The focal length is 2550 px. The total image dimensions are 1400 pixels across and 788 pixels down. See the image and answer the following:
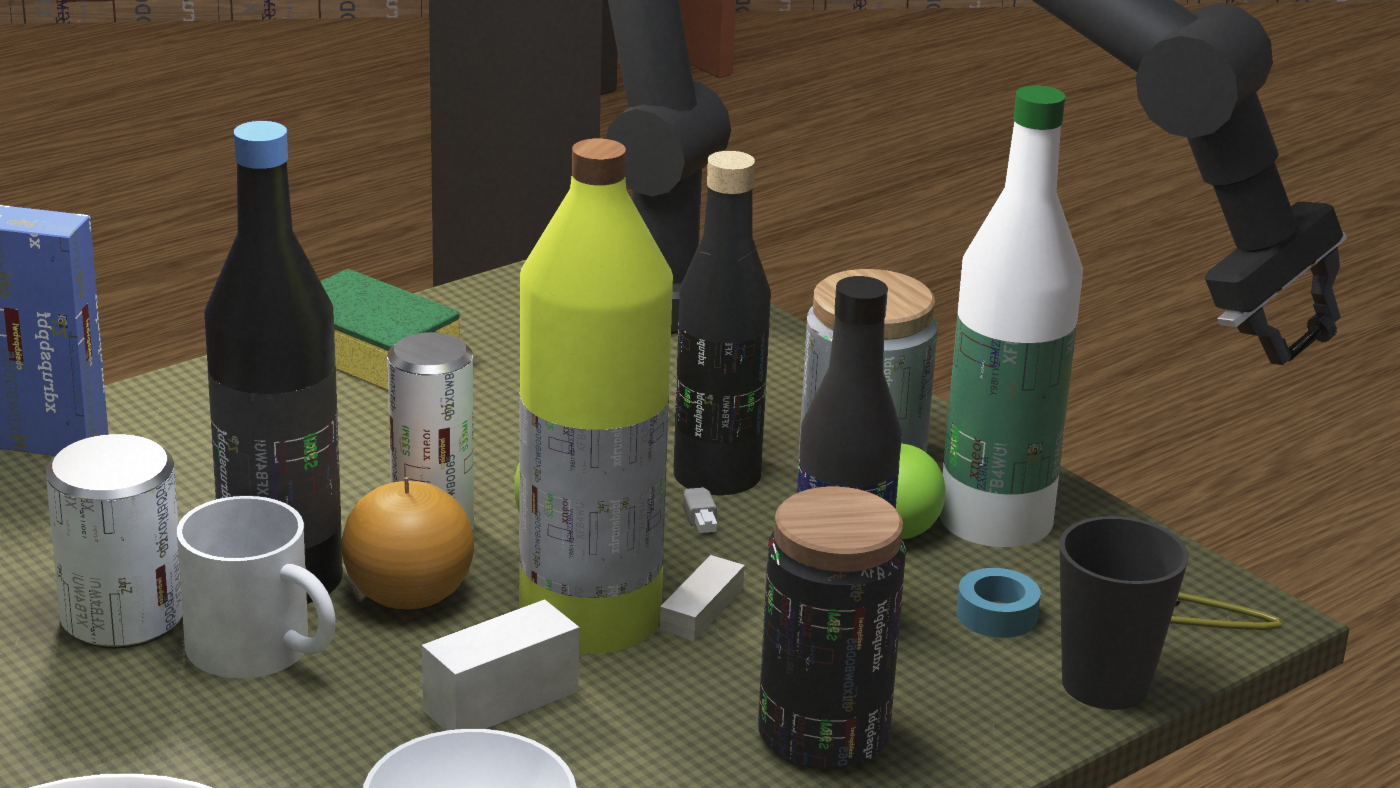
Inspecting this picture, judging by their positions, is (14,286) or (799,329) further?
(799,329)

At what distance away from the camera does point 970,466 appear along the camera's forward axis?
1.650m

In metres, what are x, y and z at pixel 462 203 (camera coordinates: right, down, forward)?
(-0.307, -0.246, 3.302)

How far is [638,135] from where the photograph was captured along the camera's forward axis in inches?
73.12

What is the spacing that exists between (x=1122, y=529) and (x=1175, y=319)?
239.4 centimetres

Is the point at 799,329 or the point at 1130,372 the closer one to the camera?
the point at 799,329

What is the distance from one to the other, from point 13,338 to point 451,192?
1647 mm

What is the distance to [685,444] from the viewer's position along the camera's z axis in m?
1.707

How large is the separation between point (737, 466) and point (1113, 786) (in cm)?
125.8

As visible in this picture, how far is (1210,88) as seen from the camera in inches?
62.77

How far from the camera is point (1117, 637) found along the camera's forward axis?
147.9 centimetres

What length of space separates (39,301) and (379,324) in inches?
10.19

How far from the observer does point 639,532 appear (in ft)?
4.970

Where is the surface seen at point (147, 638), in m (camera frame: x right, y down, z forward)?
(-0.331, 0.146, 1.529)

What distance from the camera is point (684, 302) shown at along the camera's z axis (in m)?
1.664

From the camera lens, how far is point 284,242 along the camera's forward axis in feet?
4.879

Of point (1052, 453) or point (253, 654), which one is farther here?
point (1052, 453)
